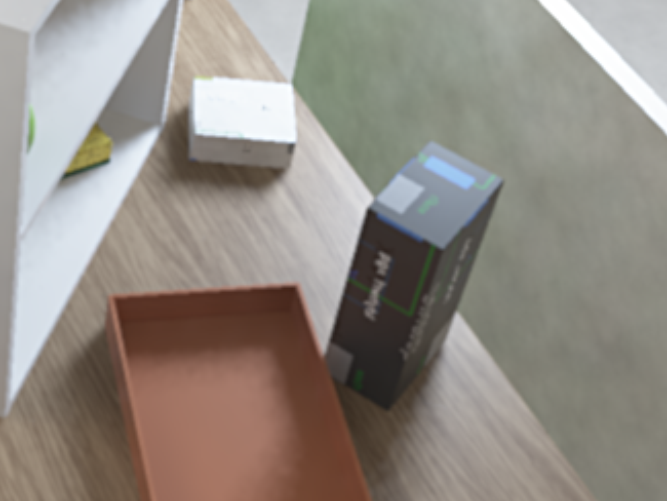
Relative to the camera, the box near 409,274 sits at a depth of 103 centimeters.
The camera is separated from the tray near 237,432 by 108 centimeters.
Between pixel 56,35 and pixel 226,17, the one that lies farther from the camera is pixel 226,17.
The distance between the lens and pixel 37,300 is 112 centimeters.
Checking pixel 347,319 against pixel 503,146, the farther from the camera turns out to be pixel 503,146.
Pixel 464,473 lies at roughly 110 centimeters from the camera.
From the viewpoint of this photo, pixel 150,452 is 106 centimeters away.
